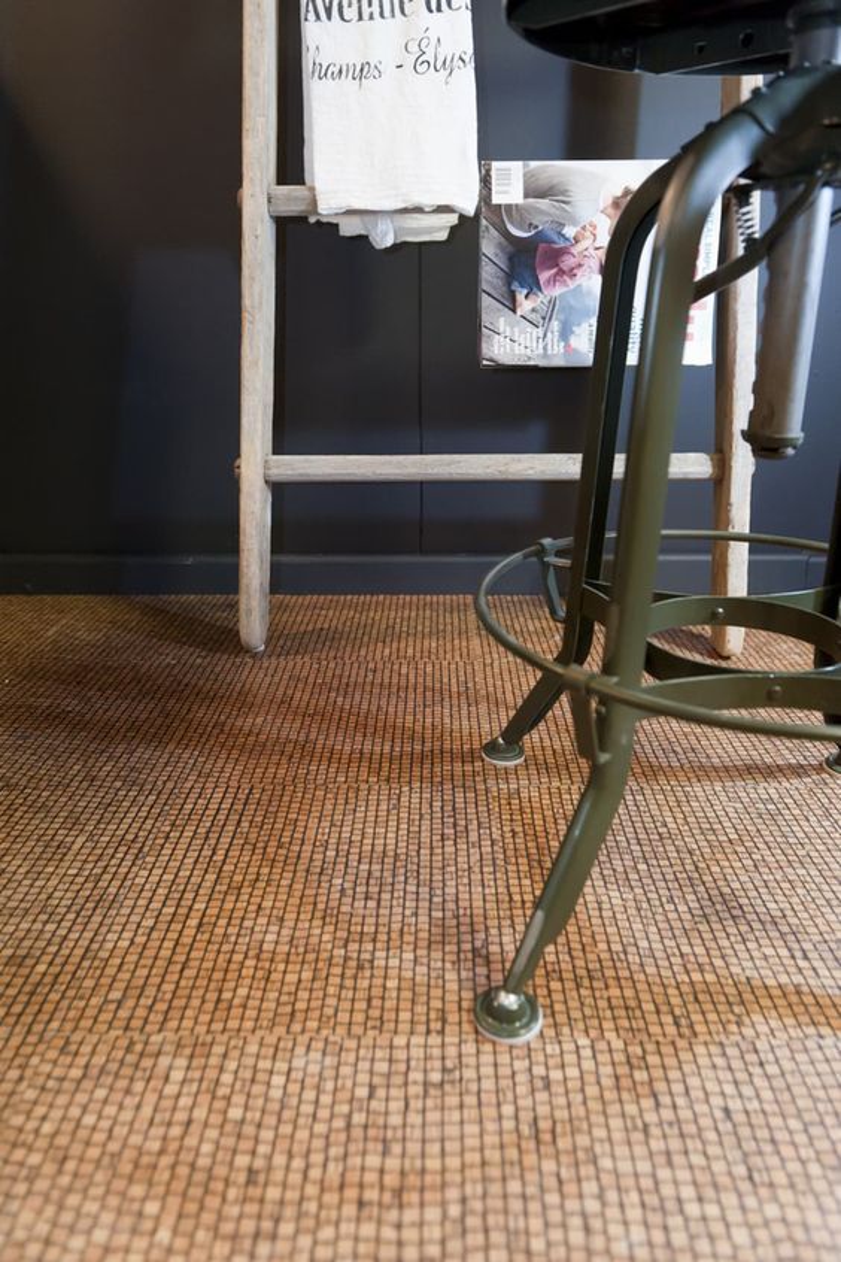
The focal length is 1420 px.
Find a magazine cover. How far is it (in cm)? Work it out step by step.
Location: (562, 261)
Edges: (497, 163), (631, 363)
Apparent size = √((631 - 497)² + (363 - 163)²) = 241 px
Physical size ≈ 24.6 cm
Depth = focal length · physical size / apparent size = 1420 · 24.6 / 241 = 144.9 cm
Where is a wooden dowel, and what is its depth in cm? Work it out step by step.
Location: (462, 466)
Edges: (266, 470), (717, 466)
Apparent size = √((717 - 266)² + (470 - 466)²) = 451 px
Physical size ≈ 43.8 cm
Depth = focal length · physical size / apparent size = 1420 · 43.8 / 451 = 137.9 cm
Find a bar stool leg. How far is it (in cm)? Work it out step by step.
Location: (631, 552)
Edges: (527, 1037), (728, 120)
Apparent size = √((728 - 527)² + (1037 - 120)²) = 939 px
Physical size ≈ 58.5 cm
Depth = focal length · physical size / apparent size = 1420 · 58.5 / 939 = 88.5 cm
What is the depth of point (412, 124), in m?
1.331
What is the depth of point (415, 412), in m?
1.553
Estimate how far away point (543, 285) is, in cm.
145.9
